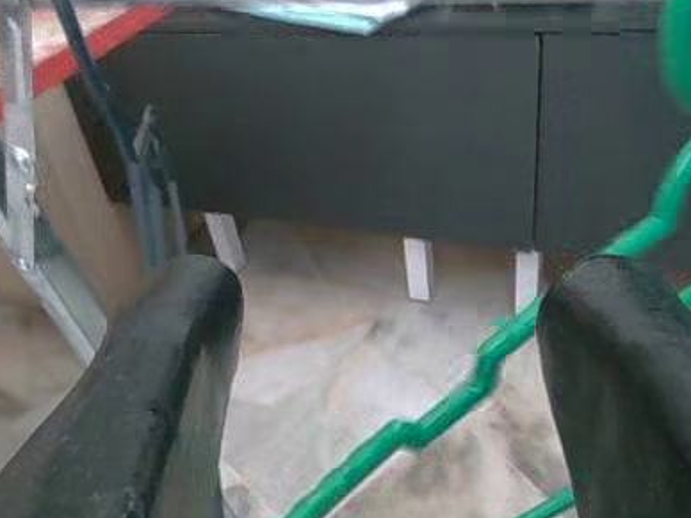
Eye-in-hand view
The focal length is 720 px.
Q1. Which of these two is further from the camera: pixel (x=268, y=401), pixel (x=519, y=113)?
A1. pixel (x=268, y=401)

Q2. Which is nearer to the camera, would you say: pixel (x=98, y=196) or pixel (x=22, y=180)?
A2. pixel (x=22, y=180)

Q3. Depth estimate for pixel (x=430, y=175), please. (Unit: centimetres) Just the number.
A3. 96.1

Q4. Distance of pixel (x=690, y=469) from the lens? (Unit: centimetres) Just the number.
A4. 6.4

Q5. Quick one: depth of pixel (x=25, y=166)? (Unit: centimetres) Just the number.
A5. 31.4

